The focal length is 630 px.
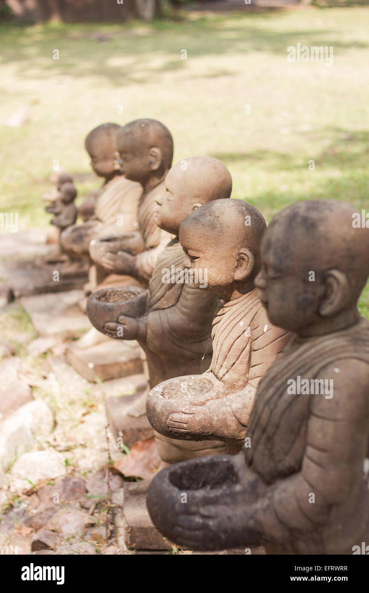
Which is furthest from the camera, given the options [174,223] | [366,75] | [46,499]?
[366,75]

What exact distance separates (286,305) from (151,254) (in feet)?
5.99

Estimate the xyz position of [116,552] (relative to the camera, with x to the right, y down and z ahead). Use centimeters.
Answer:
(-33, 122, 301)

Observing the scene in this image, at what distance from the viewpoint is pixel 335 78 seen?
13.4 m

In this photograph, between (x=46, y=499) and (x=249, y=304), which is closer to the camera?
(x=249, y=304)

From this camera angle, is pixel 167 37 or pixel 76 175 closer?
pixel 76 175

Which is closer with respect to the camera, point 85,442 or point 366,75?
point 85,442

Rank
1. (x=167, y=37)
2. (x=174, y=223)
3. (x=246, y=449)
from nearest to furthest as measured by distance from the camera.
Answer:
(x=246, y=449) → (x=174, y=223) → (x=167, y=37)

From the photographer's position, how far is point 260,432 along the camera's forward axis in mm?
1855

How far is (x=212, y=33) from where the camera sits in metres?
19.1

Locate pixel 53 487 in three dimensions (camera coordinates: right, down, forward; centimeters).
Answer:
(-73, 107, 354)

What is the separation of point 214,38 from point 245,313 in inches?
696

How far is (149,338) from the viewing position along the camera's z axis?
297 cm

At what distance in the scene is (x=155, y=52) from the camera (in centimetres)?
1697

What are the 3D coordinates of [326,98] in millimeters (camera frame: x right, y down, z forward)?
(2716, -3794, 12070)

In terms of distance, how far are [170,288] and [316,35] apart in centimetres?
1602

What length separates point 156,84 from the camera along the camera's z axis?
1445cm

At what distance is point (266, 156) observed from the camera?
31.6ft

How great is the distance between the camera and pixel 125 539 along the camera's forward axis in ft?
9.93

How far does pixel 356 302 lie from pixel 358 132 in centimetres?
898

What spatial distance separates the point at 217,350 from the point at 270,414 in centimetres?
60

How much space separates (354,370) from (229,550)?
1277 millimetres

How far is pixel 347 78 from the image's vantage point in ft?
43.3
